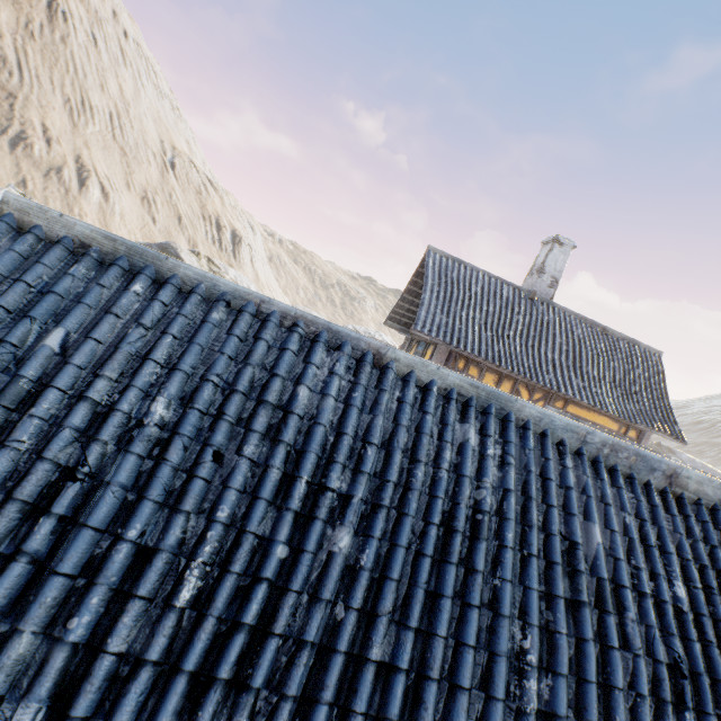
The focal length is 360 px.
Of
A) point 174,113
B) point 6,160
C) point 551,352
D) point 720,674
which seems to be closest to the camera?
point 720,674

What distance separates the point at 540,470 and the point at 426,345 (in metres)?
9.87

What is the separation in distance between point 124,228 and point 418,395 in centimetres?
5428

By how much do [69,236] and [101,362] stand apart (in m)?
1.01

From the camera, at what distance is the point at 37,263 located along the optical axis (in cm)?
234

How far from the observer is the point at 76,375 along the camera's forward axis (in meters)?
2.11

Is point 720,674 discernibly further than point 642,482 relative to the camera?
No

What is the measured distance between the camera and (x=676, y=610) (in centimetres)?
268

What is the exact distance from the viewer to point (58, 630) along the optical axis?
5.37ft

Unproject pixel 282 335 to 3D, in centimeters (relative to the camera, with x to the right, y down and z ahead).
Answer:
(-59, -19, 270)

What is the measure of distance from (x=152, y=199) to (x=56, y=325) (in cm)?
6229

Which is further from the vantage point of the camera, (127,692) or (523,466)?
(523,466)

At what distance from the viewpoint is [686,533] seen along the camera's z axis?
3086mm

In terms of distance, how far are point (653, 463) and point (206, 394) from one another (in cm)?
378

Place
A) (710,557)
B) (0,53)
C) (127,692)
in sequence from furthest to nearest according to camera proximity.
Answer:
(0,53) → (710,557) → (127,692)

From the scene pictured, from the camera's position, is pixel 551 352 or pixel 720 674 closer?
pixel 720 674

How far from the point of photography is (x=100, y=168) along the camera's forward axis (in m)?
46.2

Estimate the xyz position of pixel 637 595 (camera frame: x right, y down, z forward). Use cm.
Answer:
(202, 171, 263)

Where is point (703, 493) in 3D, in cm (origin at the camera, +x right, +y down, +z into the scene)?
(314, 122, 330)

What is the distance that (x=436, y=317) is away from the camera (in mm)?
11016

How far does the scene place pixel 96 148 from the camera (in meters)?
47.7

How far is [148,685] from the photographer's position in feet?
5.40

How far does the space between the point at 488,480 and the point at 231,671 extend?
190cm
